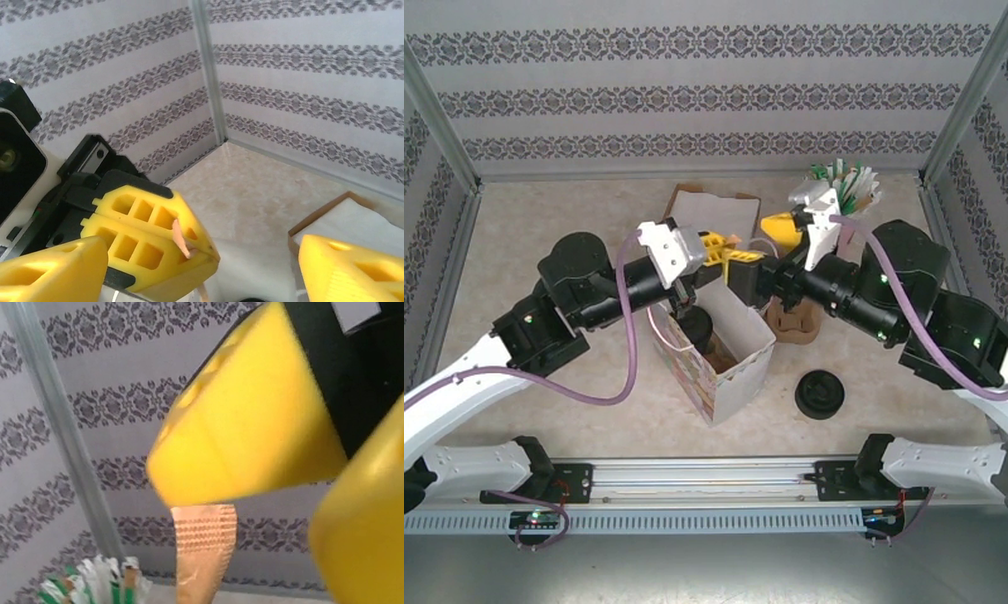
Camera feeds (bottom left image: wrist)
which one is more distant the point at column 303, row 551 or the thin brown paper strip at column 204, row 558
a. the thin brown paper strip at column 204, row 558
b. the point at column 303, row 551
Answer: b. the point at column 303, row 551
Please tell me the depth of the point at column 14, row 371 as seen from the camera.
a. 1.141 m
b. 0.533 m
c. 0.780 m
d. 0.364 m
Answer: c. 0.780 m
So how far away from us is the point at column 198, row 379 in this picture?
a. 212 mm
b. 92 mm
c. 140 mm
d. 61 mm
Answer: c. 140 mm
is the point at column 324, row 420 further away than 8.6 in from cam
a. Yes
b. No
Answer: b. No
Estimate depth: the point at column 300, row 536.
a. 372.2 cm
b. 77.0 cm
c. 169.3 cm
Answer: b. 77.0 cm
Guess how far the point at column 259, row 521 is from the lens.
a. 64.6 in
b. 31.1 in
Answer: b. 31.1 in
